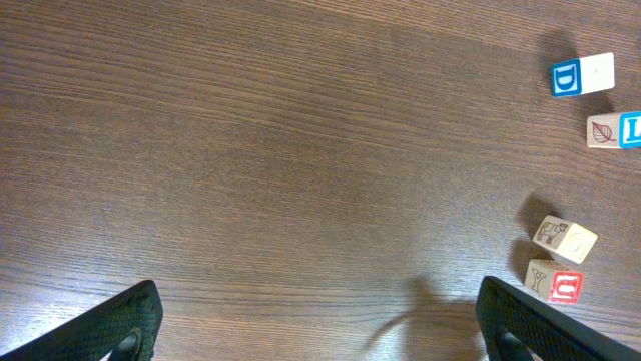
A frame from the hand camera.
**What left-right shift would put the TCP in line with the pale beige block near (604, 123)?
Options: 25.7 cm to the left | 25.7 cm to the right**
25.7 cm to the right

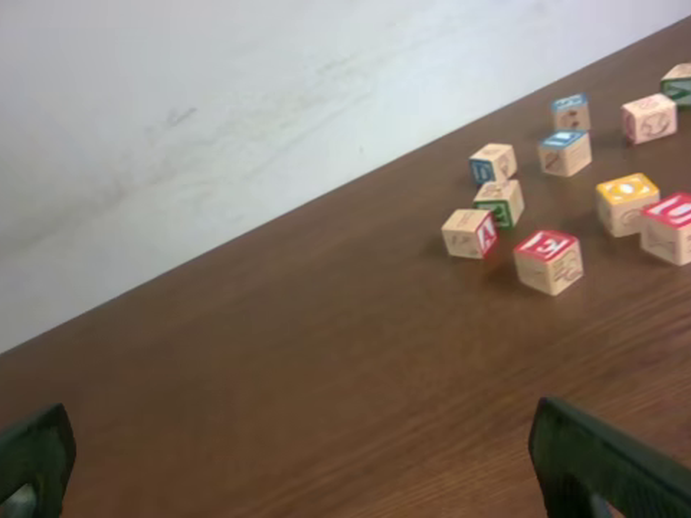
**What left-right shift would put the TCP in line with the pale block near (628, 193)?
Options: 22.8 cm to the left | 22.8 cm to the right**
22.8 cm to the right

